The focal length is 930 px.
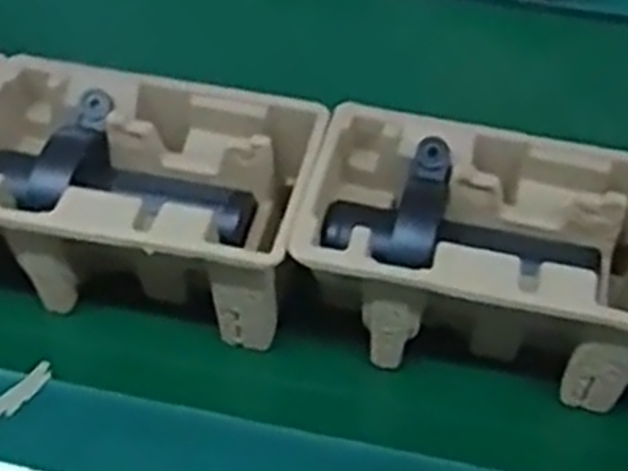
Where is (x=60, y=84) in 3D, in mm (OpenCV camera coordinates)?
(-170, -101, 635)

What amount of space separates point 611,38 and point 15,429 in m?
0.73

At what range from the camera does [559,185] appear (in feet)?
1.98

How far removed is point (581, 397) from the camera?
580 mm

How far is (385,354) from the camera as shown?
60.2cm

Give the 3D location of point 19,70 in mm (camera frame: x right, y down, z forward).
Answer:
(-199, -112, 643)

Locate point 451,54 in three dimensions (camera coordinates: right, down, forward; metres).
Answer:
(0.157, -0.206, 1.057)

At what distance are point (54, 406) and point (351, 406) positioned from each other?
187 millimetres

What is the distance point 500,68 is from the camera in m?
1.06

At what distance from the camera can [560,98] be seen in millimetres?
1059

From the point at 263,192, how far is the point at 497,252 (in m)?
0.17

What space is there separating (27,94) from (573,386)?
1.378ft

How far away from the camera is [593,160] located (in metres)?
0.59

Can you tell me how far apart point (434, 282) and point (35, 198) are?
25.2 cm

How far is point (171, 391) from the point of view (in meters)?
0.59

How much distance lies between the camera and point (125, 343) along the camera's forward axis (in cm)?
61.2

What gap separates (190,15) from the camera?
110.7cm

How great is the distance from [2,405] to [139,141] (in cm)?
18.9
